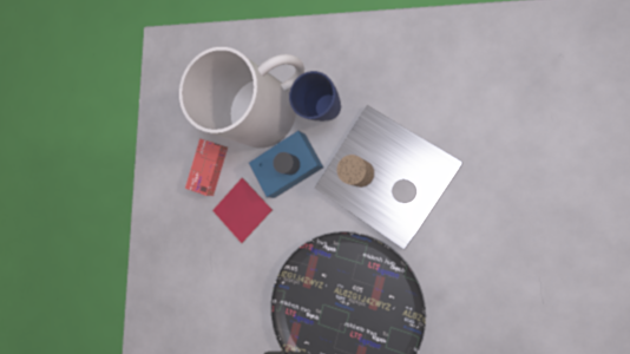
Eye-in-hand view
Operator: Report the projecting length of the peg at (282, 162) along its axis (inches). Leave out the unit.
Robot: 0.9
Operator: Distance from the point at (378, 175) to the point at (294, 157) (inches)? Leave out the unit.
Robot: 3.7
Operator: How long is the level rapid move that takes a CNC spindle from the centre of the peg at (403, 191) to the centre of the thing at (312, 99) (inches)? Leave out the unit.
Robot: 5.2
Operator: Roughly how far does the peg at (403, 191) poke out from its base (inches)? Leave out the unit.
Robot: 0.3
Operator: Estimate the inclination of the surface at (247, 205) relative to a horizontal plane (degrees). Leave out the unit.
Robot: 0
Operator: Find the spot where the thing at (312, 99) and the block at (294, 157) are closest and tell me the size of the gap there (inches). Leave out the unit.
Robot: 0.8
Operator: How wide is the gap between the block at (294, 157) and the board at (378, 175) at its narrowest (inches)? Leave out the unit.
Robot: 0.2
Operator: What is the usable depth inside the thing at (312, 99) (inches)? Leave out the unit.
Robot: 2.3
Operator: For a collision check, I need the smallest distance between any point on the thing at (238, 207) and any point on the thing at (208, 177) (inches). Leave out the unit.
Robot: 0.5
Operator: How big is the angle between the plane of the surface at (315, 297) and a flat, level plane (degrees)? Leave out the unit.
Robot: 0
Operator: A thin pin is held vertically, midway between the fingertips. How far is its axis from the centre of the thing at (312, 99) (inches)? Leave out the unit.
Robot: 7.9
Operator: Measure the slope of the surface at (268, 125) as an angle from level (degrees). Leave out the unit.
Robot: 90
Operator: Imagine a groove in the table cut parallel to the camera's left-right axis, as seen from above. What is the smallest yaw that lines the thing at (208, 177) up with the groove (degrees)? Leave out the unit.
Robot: 72
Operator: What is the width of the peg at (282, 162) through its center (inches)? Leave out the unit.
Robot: 0.9
